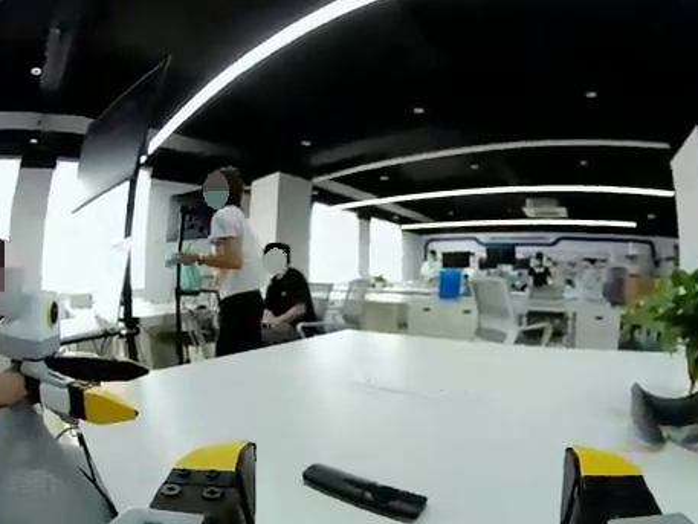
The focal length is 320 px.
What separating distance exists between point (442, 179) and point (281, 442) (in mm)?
4523

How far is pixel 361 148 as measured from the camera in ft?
11.710

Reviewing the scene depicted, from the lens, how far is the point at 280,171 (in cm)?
421.4

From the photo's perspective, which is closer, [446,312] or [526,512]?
[526,512]

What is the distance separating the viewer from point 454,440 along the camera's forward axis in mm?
407

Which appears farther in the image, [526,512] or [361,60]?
[361,60]

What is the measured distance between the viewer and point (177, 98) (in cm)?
233.9

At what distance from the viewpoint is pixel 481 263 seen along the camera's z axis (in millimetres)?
4610

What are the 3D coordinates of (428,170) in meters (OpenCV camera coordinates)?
(1.056, -1.283, 4.239)

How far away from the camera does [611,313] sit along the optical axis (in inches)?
76.97

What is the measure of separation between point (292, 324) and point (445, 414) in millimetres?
1853

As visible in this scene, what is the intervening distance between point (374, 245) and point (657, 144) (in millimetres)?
4025

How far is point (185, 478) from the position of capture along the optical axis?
0.075m

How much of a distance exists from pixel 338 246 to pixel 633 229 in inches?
181.48

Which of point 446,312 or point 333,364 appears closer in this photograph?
point 333,364

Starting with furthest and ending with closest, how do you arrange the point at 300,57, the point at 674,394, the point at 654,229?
the point at 654,229 > the point at 300,57 > the point at 674,394

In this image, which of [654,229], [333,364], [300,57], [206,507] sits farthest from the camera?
[654,229]

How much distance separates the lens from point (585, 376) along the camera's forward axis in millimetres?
602

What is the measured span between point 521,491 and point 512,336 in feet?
6.187

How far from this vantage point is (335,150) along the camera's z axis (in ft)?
11.946

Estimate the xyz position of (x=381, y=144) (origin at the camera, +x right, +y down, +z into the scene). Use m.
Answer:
(0.320, -1.321, 3.437)

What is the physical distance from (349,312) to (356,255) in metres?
1.709

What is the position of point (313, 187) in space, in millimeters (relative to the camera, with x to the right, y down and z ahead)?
(-567, -1163, 4929)
